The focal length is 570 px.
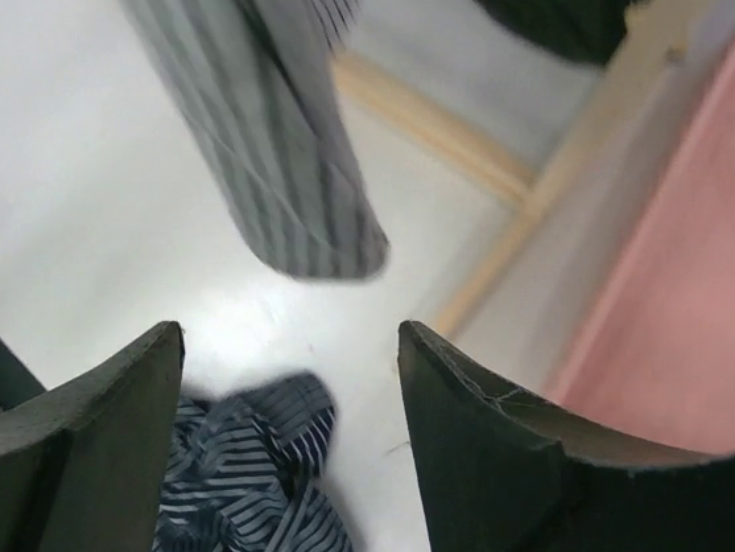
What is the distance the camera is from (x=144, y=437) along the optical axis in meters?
0.11

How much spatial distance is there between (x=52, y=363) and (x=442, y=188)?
0.31m

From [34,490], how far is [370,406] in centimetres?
31.7

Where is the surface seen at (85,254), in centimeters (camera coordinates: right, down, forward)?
(-21.2, -1.6, 40.5)

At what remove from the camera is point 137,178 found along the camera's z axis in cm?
41.0

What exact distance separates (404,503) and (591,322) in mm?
162

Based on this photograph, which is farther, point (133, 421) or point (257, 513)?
point (257, 513)

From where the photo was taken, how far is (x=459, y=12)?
16.02 inches

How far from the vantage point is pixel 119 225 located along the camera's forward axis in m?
0.41

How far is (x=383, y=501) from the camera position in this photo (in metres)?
0.36

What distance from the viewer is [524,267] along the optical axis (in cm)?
37.5

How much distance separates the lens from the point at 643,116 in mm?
381

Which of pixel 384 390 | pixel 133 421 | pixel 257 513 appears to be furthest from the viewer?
pixel 384 390

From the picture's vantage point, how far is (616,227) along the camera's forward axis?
0.37 m

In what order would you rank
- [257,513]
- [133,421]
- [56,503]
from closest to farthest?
[56,503]
[133,421]
[257,513]

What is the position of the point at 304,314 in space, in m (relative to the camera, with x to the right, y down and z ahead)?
(-0.044, 0.026, 0.383)

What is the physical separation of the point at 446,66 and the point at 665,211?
0.549 feet

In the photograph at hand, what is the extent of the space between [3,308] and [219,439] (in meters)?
0.22

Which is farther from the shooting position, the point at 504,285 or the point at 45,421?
the point at 504,285

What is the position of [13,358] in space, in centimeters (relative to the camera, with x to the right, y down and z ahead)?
(-26.6, 6.3, 39.9)

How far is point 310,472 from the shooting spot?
1.141 feet

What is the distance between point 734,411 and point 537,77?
0.23 m

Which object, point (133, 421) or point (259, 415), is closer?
point (133, 421)
